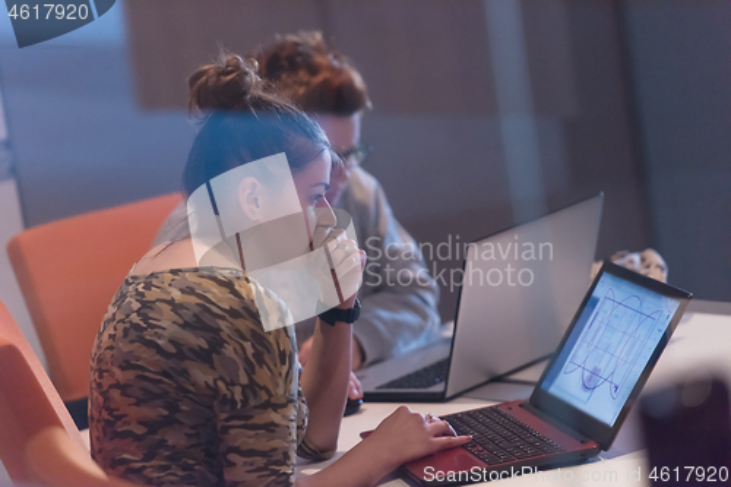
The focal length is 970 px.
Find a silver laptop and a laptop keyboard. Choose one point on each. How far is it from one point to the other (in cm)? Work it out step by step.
Silver laptop: pixel (500, 307), depth ~ 141.2 cm
Laptop keyboard: pixel (500, 436), depth ~ 119.7 cm
Offset across the image ~ 14.7 cm
Depth offset = 141.2 - 119.7 = 21.5 cm
Total distance = sqrt(offset across the image**2 + depth offset**2) = sqrt(14.7**2 + 21.5**2) = 26.0 cm
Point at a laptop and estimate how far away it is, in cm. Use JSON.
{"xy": [569, 386], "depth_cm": 124.5}
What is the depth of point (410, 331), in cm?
179.8
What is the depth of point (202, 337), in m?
1.06
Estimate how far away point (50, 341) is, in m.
1.66
